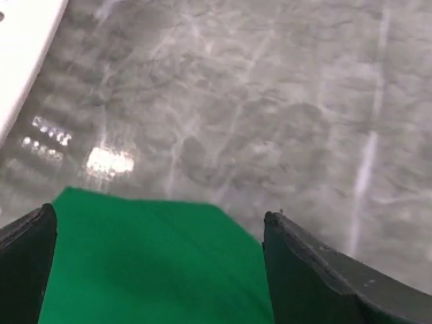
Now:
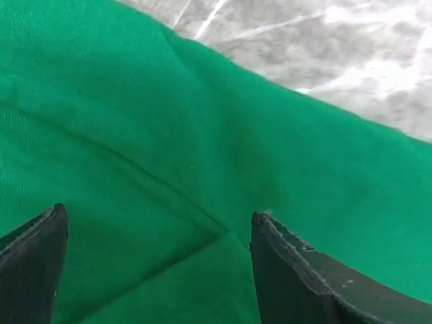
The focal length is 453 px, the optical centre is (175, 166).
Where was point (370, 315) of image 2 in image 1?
on the gripper
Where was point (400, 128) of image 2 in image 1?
out of view
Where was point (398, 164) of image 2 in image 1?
out of view
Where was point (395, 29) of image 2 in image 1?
out of view
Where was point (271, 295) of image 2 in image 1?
on the gripper
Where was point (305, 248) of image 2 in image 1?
on the gripper
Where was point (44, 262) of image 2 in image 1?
on the gripper
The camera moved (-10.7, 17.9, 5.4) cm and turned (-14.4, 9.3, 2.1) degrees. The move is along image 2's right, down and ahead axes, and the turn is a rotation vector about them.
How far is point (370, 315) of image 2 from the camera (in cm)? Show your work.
Same point in image 1: it moves with the camera, so can't triangulate
Depth ≈ 6.8 cm
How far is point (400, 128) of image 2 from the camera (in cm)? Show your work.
Same point in image 1: out of view, so can't triangulate
Depth ≈ 20.0 cm
